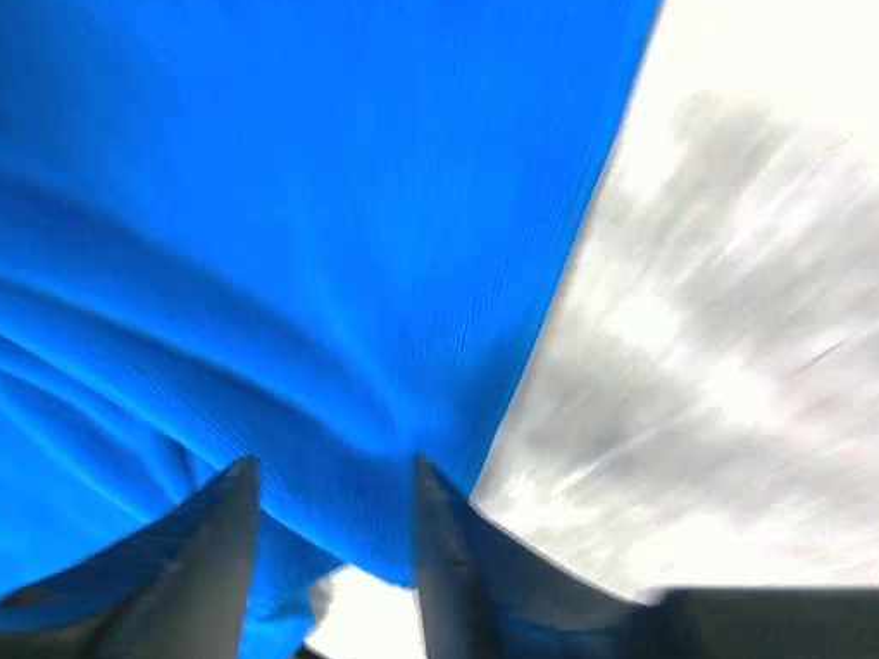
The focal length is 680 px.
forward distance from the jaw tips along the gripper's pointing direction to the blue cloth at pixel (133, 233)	0.077 m
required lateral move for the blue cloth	Left
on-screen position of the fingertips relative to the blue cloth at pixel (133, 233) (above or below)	Below
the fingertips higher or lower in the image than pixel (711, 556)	Higher
